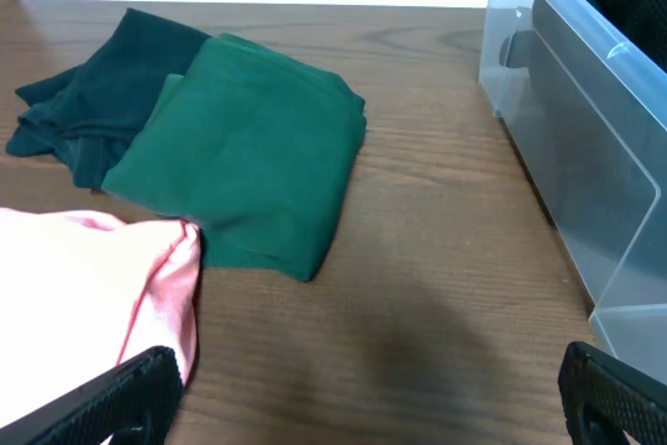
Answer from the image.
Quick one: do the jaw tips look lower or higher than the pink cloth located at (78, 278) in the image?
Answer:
The jaw tips are lower in the image.
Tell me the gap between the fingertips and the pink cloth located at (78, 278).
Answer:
Distance is 177 millimeters.
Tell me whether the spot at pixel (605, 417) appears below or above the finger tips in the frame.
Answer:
The spot at pixel (605, 417) appears below the finger tips in the frame.
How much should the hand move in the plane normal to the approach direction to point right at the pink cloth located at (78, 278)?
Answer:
The gripper should go 142 millimeters left and 41 millimeters down.
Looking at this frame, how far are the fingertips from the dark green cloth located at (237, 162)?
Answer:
Distance is 174 millimeters.
